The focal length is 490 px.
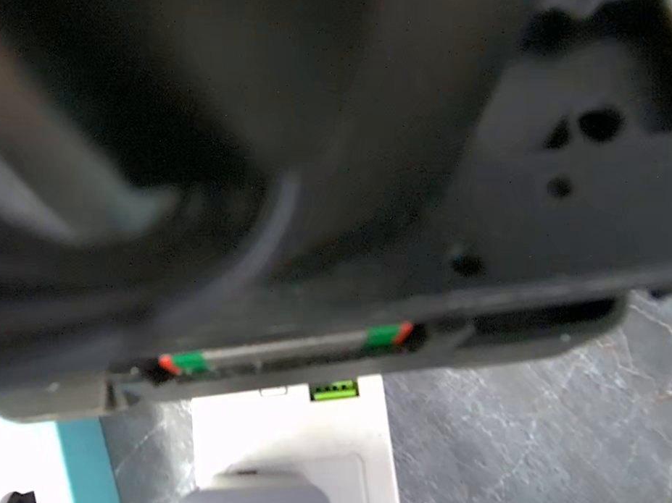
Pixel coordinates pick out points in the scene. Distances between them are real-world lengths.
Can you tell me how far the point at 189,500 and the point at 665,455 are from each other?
0.146 meters

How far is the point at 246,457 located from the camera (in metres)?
0.117

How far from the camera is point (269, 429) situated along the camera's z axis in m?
0.119

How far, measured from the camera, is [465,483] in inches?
5.85

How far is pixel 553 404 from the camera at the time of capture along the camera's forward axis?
0.521ft

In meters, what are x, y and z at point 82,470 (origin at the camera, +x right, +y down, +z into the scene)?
(-0.068, 0.055, 0.116)

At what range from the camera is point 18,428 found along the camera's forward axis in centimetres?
10.8

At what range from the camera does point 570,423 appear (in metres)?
0.158

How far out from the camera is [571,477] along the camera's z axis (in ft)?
0.504

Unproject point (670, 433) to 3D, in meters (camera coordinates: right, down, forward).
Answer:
(0.097, 0.052, 0.161)

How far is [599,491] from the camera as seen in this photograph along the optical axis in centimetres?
15.4

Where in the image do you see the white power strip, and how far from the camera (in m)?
[293,424], 0.120 m
